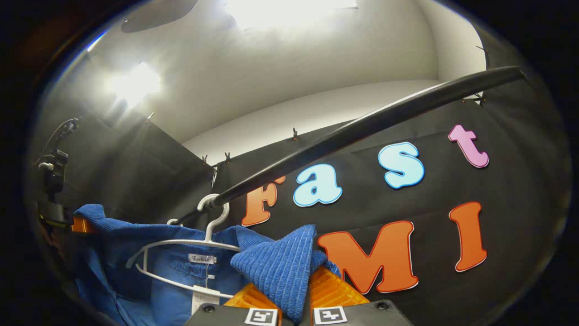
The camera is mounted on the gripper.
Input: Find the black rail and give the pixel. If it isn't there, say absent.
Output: (358, 133)
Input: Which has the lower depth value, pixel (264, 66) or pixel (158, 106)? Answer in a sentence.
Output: Between pixel (264, 66) and pixel (158, 106), the one more in the foreground is pixel (264, 66).
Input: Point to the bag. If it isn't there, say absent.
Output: absent
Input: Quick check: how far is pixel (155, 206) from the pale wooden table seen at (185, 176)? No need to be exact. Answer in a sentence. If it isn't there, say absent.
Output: absent
